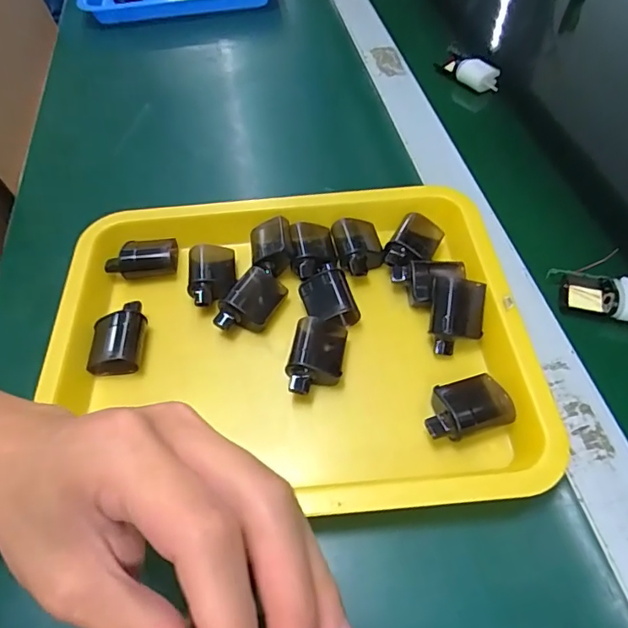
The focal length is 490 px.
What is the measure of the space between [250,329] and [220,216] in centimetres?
10.9

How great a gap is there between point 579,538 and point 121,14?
82.5 cm

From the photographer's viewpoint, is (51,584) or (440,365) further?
(440,365)

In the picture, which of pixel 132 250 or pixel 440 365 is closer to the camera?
pixel 440 365

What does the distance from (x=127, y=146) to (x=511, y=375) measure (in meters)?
0.453

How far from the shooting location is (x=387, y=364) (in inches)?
14.11

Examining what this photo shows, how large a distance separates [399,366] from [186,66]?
1.650 feet

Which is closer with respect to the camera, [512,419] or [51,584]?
[51,584]

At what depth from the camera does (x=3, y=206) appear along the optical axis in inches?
20.01

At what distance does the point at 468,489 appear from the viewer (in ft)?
0.908

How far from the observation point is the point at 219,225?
423 millimetres

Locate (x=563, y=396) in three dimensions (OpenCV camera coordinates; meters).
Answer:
(0.173, 0.057, 0.341)

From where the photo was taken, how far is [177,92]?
576 mm

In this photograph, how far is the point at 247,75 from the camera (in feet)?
2.077

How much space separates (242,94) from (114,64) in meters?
0.188

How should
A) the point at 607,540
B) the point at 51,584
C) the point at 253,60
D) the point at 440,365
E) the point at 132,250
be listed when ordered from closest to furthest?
the point at 51,584
the point at 607,540
the point at 440,365
the point at 132,250
the point at 253,60

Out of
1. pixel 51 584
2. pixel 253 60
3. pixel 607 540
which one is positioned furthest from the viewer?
pixel 253 60

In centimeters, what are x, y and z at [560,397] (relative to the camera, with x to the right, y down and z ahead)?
(17.1, 5.8, 34.1)

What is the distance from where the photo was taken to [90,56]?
65.4 cm

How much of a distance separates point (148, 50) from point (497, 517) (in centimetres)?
70.7

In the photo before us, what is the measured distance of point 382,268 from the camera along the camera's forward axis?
0.411 metres

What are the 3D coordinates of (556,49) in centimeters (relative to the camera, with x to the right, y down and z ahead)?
(67.3, -73.4, 136.2)

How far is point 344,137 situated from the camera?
61.7 cm
